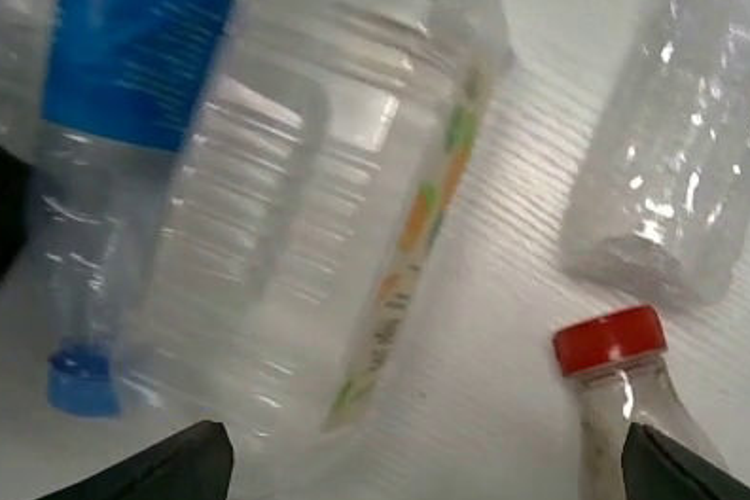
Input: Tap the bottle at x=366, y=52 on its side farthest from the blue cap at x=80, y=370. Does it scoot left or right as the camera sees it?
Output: left
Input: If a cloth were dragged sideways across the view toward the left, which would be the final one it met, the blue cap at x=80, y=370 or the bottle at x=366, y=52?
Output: the blue cap
